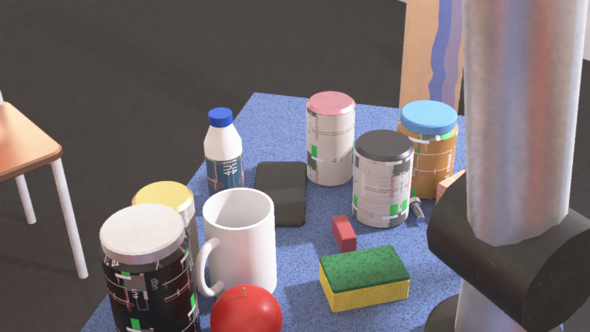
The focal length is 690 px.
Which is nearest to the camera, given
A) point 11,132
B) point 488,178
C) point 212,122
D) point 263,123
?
point 488,178

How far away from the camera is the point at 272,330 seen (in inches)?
26.91

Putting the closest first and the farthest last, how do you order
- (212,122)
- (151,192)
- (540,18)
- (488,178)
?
(540,18) < (488,178) < (151,192) < (212,122)

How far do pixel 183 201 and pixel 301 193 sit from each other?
0.243m

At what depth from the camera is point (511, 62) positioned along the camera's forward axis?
461 mm

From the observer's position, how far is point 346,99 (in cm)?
93.0

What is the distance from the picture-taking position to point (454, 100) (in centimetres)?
215.4

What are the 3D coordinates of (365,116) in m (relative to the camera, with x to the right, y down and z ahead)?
(0.118, -0.083, 1.143)

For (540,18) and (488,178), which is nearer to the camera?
(540,18)

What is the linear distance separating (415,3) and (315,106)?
1.226 metres

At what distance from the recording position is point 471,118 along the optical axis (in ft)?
1.700

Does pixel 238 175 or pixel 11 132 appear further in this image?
pixel 11 132

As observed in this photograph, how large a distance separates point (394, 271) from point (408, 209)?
0.153 meters

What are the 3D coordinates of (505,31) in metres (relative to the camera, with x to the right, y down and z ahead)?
(0.138, -0.088, 0.449)

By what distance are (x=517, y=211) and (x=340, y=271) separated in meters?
0.271

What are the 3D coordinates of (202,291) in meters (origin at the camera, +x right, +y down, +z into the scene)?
(-0.099, 0.134, 0.732)

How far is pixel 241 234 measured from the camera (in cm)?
72.0

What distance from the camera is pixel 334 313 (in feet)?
2.498

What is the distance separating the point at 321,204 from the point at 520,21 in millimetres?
527

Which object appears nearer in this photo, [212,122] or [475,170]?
[475,170]

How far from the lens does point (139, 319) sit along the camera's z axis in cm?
65.6

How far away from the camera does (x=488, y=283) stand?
58.2 centimetres

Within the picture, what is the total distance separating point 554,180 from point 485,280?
0.360 feet
